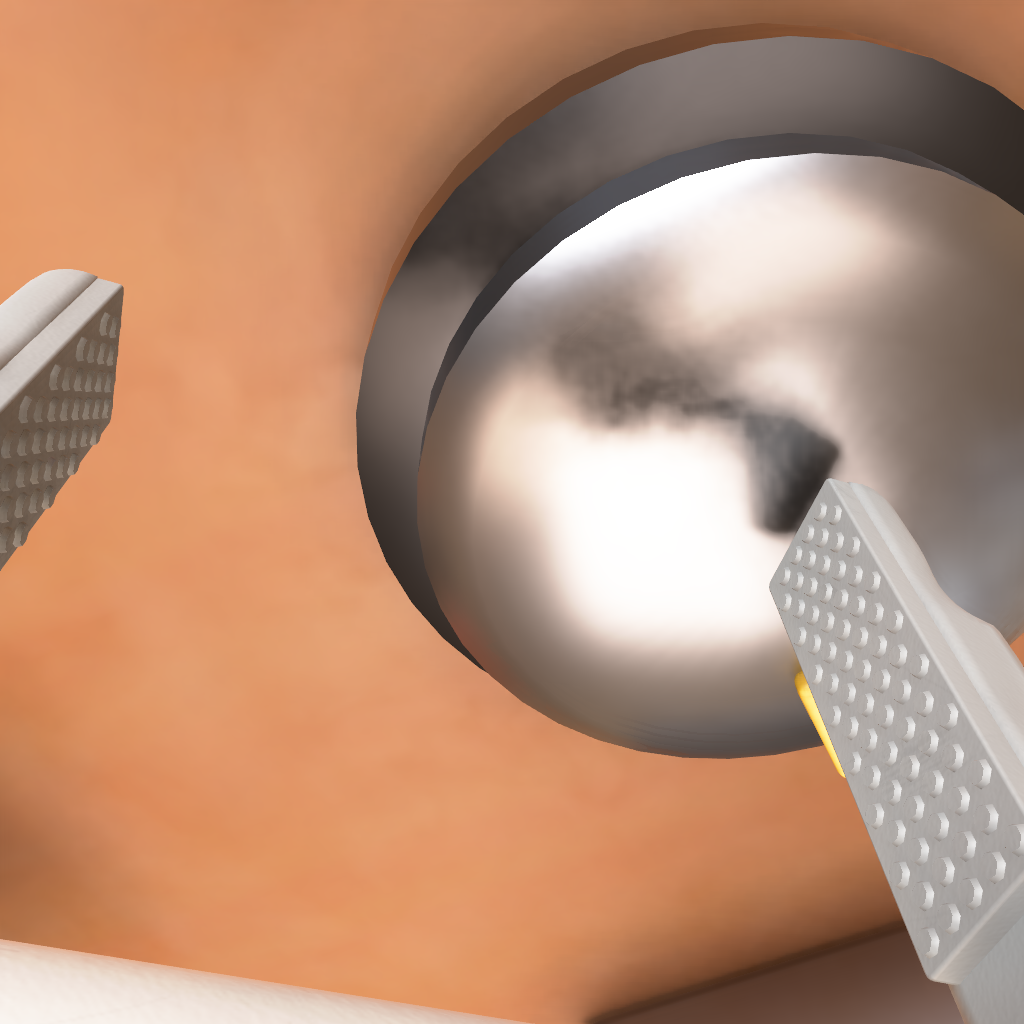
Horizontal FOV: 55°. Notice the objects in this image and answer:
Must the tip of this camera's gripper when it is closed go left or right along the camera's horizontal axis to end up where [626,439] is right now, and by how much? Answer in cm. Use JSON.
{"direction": "right", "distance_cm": 2.3}

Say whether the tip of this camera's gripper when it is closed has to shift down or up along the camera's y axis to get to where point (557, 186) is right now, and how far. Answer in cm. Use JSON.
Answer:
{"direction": "up", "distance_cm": 4.4}

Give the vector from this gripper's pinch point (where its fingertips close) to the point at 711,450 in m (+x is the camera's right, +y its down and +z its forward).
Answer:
(0.037, -0.001, 0.010)

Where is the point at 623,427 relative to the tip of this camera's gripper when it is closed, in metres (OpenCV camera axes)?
(0.023, -0.004, 0.009)

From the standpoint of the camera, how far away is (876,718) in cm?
12.0

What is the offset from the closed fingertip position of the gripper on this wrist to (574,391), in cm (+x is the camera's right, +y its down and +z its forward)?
(1.5, -1.0, 0.6)

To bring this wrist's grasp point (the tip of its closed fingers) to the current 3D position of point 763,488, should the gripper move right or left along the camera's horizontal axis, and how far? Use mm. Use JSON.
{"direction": "right", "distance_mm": 46}

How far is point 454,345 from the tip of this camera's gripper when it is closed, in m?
0.027

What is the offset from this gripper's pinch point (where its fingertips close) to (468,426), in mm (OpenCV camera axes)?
(-2, -5, 13)

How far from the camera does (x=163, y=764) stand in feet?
0.852

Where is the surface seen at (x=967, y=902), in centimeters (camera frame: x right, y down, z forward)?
(4.6, 3.9, 9.8)

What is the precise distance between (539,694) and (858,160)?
109 millimetres

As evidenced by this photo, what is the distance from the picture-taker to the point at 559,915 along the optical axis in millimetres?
298

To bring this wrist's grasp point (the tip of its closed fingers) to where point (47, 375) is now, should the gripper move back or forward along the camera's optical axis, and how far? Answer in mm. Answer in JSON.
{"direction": "back", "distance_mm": 36}

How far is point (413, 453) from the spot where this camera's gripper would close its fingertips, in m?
0.043

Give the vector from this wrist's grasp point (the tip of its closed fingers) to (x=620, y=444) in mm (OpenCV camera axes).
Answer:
(23, -2, 11)

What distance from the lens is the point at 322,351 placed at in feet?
0.648

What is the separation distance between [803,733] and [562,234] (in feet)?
0.360

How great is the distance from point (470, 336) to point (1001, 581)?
104 millimetres

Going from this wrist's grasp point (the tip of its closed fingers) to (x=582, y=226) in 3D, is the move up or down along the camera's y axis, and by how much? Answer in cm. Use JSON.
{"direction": "up", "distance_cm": 3.4}
